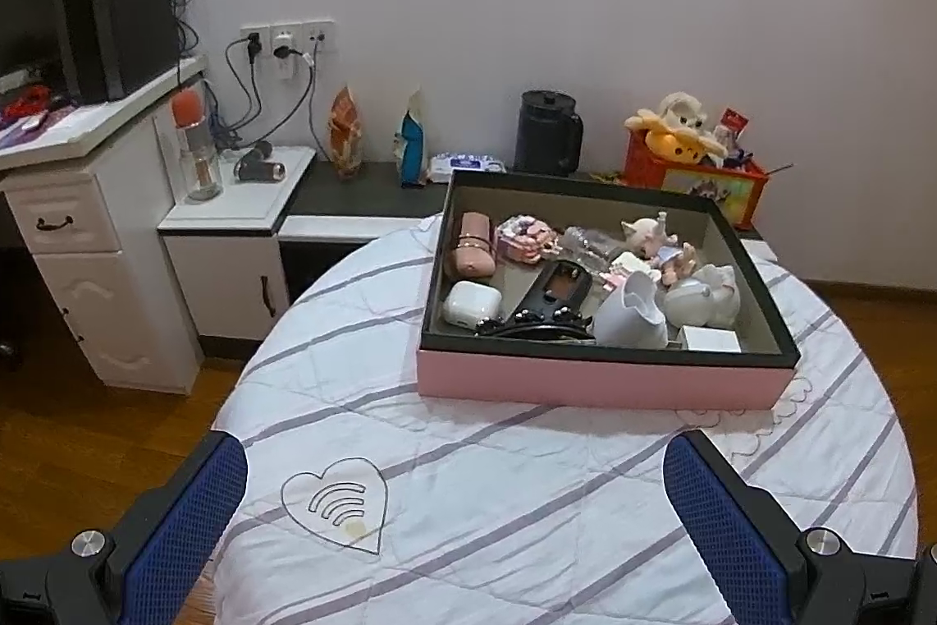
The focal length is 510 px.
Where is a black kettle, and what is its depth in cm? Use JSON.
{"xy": [548, 132], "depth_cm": 111.6}
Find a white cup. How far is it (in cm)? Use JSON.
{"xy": [631, 311], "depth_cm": 34.0}
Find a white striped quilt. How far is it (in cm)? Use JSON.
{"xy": [545, 553], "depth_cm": 25.9}
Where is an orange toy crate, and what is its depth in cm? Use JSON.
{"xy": [697, 172], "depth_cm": 105.5}
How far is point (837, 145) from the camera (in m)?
1.20
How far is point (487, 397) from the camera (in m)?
0.35
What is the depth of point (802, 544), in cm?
6.1
